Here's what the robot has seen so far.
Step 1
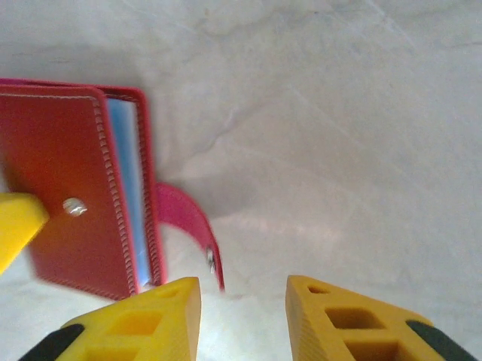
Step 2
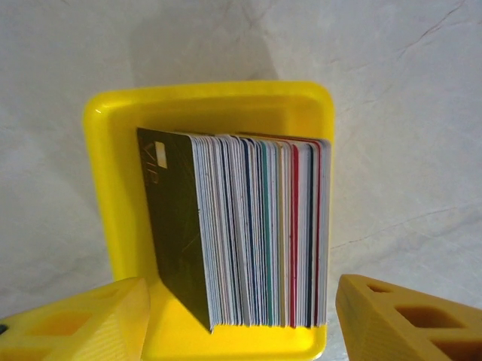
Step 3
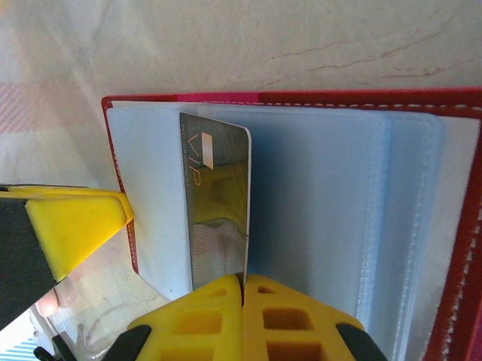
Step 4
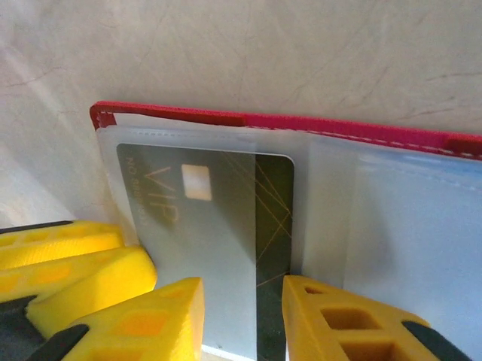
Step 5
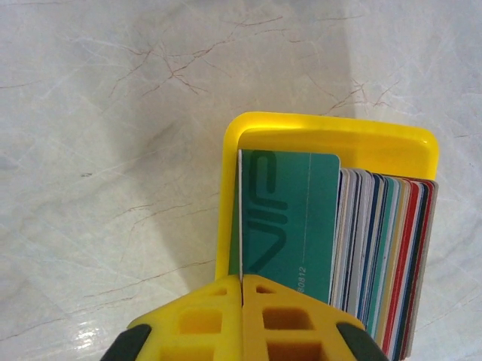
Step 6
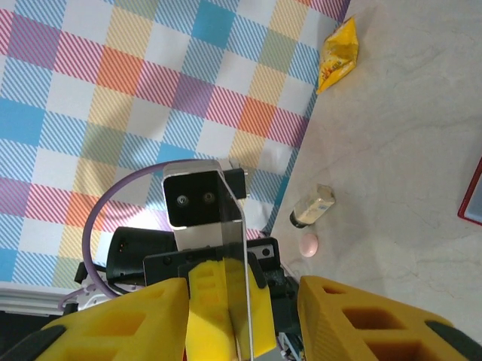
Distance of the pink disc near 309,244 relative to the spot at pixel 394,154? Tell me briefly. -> Approximately 24.1 cm.
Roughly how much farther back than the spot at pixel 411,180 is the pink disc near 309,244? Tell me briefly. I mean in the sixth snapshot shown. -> 17.3 cm behind.
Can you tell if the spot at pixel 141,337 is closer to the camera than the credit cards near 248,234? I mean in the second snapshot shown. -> yes
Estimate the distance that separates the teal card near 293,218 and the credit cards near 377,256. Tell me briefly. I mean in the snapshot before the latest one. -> Around 4.1 cm, point to point.
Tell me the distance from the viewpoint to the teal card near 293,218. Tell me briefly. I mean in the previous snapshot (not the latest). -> It's 10.2 cm away.
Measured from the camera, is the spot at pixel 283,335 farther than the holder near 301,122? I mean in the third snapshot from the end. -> yes
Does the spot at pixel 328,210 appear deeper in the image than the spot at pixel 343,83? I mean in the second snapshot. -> no
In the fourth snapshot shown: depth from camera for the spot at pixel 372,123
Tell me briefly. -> Maybe 6.5 cm.
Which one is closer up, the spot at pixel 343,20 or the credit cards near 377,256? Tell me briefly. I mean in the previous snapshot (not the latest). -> The credit cards near 377,256 is closer.
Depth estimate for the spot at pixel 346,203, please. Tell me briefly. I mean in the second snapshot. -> About 16.3 cm.
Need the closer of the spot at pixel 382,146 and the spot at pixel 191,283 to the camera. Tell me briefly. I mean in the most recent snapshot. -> the spot at pixel 191,283
